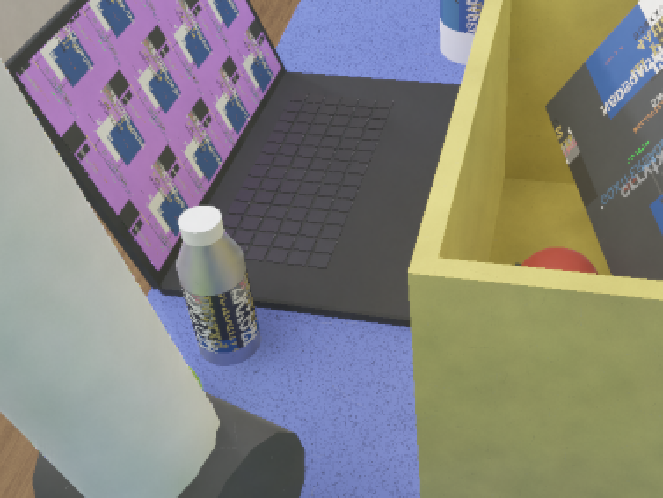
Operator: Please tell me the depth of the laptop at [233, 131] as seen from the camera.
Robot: roughly 91.3 cm
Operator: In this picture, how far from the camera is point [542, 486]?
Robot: roughly 55.4 cm
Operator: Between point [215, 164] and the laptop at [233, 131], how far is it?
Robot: roughly 5.2 cm
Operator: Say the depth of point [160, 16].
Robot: roughly 83.8 cm
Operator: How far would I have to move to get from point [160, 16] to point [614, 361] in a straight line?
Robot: roughly 55.0 cm
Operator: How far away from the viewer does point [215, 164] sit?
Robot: roughly 87.8 cm
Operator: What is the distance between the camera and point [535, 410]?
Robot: roughly 50.8 cm
